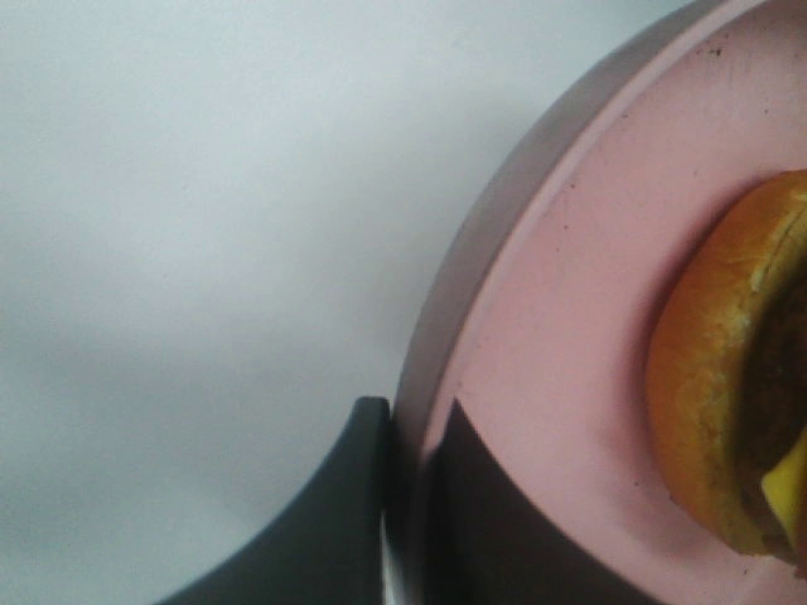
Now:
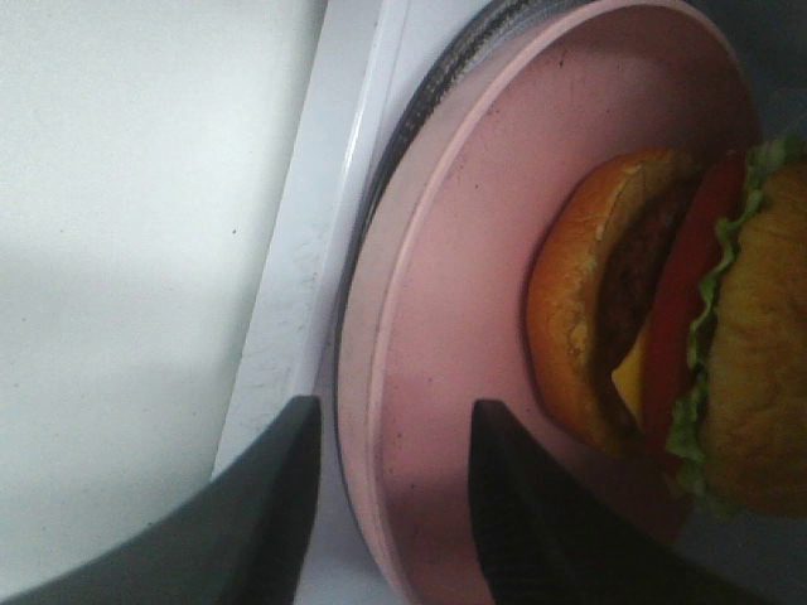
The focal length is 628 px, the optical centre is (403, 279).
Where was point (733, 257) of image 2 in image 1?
out of view
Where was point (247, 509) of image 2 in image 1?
on the gripper
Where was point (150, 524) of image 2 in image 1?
on the gripper
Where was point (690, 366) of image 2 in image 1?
out of view
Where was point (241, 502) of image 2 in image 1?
on the gripper
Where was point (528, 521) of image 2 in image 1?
on the gripper
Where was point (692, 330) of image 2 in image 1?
out of view
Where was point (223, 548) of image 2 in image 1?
on the gripper
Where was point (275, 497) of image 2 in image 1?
on the gripper
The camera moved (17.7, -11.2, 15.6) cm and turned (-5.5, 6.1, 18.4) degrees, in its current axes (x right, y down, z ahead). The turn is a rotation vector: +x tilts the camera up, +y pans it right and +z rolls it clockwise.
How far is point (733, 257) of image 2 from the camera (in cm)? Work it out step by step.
Same point in image 1: out of view, so can't triangulate
Depth by eye ≈ 14.1 cm
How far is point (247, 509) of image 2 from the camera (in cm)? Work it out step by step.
Same point in image 1: it moves with the camera, so can't triangulate
Depth by eye ≈ 8.7 cm
